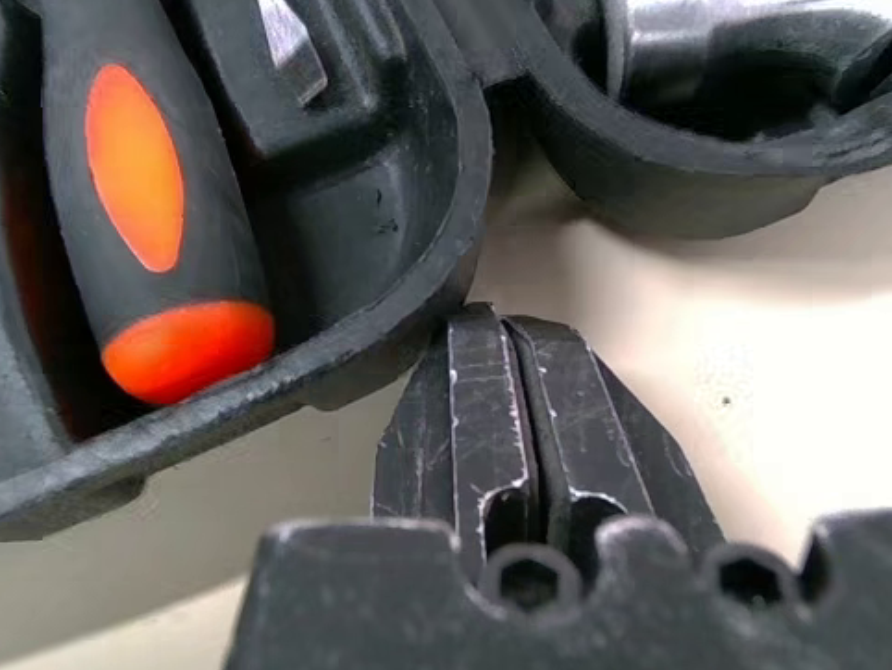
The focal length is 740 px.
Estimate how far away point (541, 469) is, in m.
0.068
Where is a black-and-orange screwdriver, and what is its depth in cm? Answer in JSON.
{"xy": [158, 239], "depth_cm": 9.2}
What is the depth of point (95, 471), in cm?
7.6
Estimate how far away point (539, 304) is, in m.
0.115
